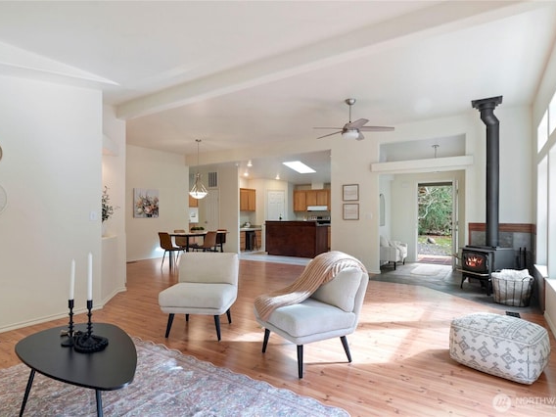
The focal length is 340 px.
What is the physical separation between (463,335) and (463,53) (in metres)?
2.79

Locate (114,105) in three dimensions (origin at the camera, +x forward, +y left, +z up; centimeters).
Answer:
(506, 249, 157)

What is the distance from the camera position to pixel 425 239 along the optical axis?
11.3 metres

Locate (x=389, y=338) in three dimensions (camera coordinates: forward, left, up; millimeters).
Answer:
(3331, -1084, -1267)

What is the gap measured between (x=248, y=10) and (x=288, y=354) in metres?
2.86

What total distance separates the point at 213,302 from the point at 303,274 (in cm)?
89

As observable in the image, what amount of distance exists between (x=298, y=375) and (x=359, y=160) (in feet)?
16.9

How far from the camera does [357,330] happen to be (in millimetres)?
3541

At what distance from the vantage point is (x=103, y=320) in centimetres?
380

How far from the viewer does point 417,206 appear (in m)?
8.87

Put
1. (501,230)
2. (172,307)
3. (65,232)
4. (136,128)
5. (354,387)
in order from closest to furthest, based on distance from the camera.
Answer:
(354,387) → (172,307) → (65,232) → (501,230) → (136,128)

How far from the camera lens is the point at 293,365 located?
8.84 feet

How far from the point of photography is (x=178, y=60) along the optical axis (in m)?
3.58

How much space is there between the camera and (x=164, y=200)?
9101 mm

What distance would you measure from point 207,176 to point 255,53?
311 inches

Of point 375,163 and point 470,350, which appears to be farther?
point 375,163

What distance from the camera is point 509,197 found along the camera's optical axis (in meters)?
5.43

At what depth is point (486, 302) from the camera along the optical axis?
4631 millimetres

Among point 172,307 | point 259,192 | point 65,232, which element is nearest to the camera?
point 172,307

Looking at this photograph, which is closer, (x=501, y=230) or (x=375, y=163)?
(x=501, y=230)

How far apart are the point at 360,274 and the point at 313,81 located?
262 cm

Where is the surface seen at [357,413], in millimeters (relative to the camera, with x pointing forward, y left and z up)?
(2061, -482, -1242)

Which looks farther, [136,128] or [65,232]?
[136,128]
